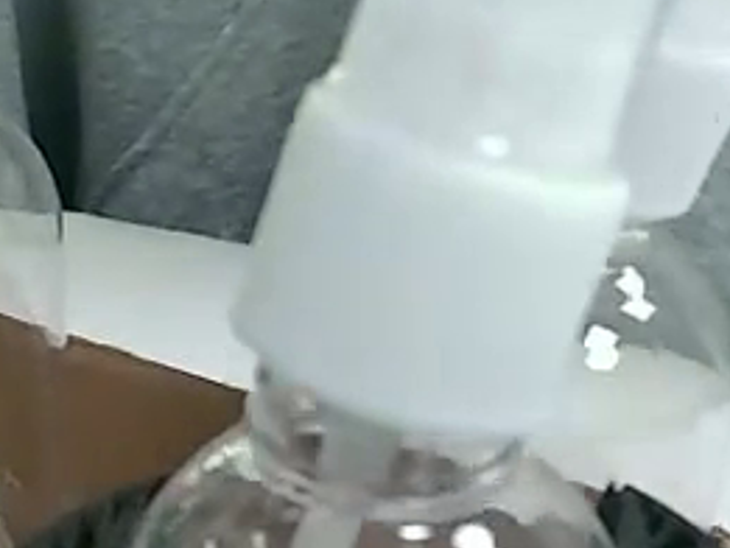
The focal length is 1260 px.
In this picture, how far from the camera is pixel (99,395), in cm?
About 21.4 cm.
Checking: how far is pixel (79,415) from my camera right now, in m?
Maybe 0.215 m.
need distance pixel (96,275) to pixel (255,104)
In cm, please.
Roughly 6.9 cm.
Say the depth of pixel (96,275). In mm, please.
Close to 368 mm.
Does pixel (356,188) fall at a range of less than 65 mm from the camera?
No.
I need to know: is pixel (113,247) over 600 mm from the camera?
No.
